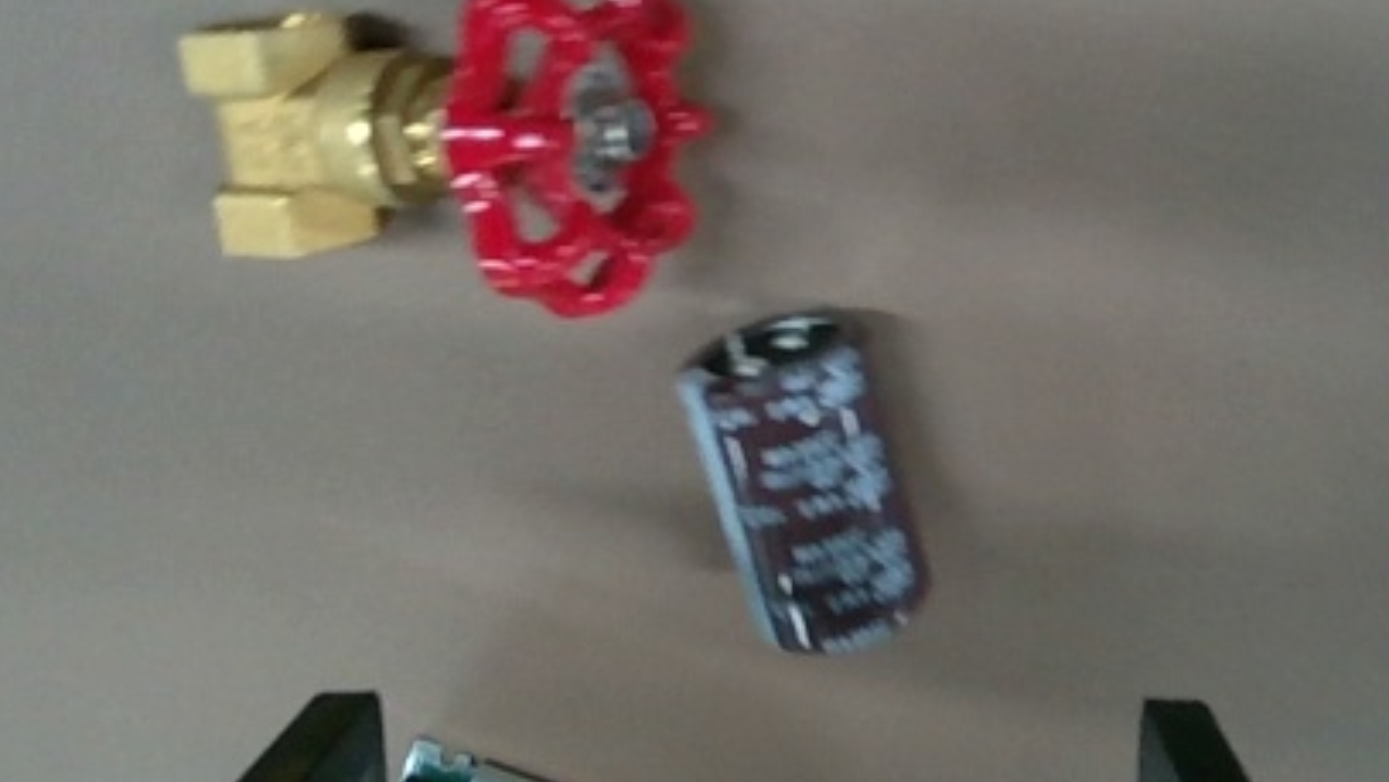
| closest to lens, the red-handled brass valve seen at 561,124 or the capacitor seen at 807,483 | The red-handled brass valve. |
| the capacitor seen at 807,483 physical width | 2.8 cm. |
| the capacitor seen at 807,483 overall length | 5.3 cm. |
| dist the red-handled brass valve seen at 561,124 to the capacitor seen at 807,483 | 6.7 cm. |
